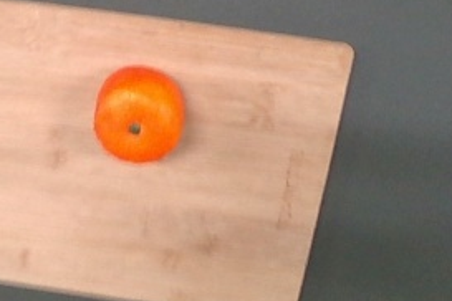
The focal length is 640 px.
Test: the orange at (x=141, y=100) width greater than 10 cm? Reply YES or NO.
NO.
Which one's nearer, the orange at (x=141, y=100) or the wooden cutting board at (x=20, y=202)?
The orange is nearer.
